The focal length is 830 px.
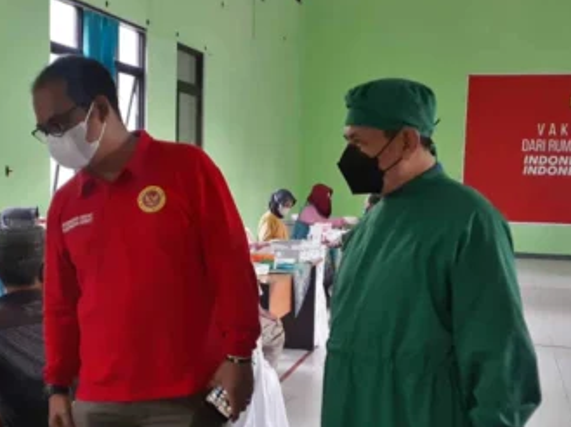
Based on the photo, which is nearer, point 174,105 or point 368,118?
point 368,118

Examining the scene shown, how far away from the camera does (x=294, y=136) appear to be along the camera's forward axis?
1297 cm

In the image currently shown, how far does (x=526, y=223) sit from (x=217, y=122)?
223 inches

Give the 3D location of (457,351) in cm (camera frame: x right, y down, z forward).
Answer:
(32, 26, 156)

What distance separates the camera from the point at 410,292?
1.60 metres

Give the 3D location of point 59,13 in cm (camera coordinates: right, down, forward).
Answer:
(-164, -145, 601)

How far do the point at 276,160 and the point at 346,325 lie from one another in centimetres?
1022

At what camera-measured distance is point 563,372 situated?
5672 mm

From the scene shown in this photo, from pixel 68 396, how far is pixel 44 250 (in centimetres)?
41

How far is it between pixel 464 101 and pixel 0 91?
886 cm

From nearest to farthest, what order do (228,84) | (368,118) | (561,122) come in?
(368,118), (228,84), (561,122)

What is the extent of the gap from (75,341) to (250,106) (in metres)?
8.70

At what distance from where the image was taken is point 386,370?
5.35 feet

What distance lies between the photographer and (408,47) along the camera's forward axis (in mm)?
12821

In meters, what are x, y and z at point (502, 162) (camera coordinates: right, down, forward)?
(3.21, -0.75, 12.64)

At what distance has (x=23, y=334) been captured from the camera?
208 cm

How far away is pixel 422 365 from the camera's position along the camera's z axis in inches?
63.1

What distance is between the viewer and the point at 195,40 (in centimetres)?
844

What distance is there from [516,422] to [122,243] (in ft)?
2.88

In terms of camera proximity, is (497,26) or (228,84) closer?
(228,84)

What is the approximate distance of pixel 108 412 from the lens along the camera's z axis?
1780 mm

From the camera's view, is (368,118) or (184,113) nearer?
(368,118)

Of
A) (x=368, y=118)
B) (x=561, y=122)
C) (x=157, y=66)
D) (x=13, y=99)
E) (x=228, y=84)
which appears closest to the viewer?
(x=368, y=118)
